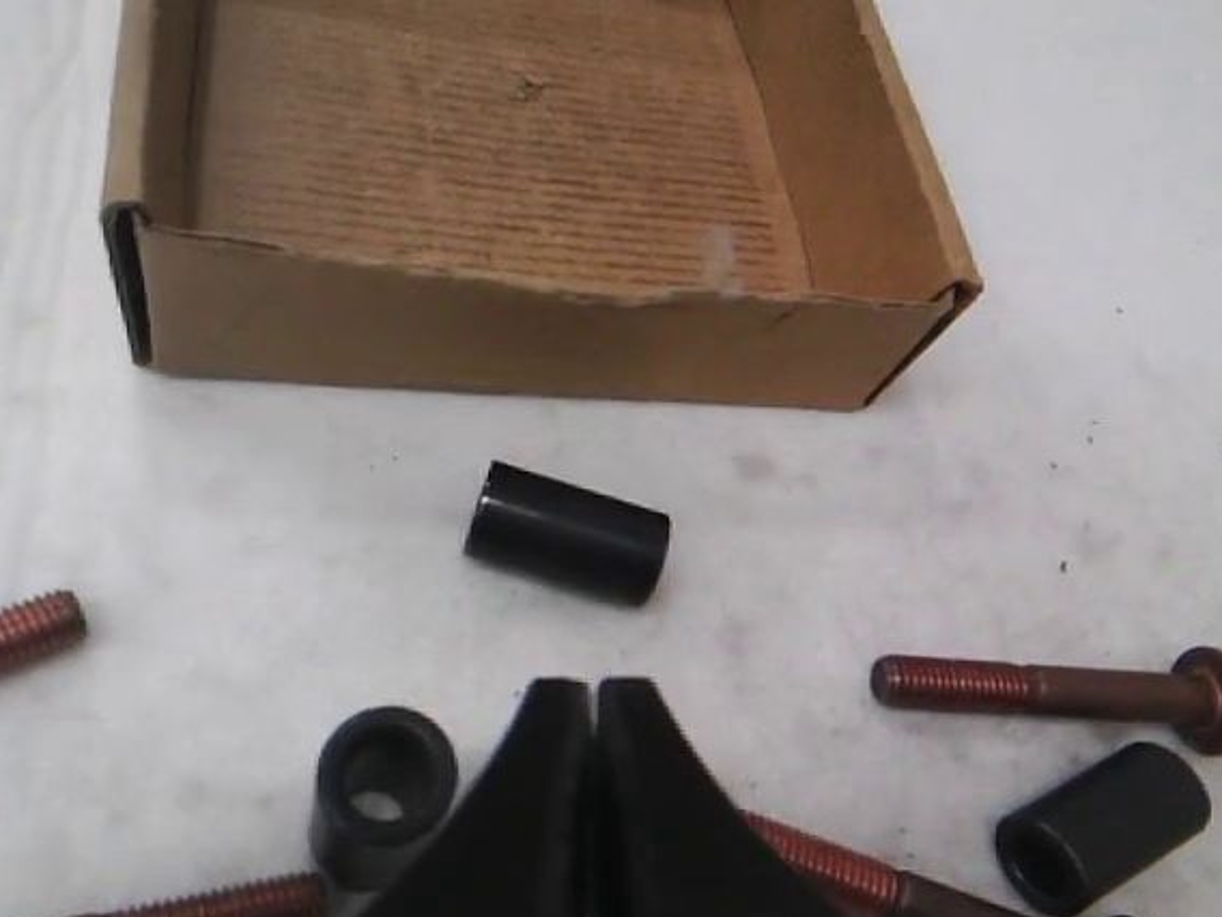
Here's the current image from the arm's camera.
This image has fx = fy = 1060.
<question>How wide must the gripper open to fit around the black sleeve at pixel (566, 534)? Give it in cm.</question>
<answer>1.7 cm</answer>
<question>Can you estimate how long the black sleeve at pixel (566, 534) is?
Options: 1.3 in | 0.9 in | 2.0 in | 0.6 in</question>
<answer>1.3 in</answer>
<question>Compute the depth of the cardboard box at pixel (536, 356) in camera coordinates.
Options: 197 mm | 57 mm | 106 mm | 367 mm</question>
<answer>197 mm</answer>
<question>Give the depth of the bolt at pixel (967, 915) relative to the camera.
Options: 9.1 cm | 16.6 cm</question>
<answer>16.6 cm</answer>
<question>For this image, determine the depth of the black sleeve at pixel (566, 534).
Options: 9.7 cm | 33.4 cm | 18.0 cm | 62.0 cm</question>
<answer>18.0 cm</answer>
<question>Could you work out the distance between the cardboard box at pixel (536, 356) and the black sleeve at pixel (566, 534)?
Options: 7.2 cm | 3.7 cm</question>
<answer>3.7 cm</answer>
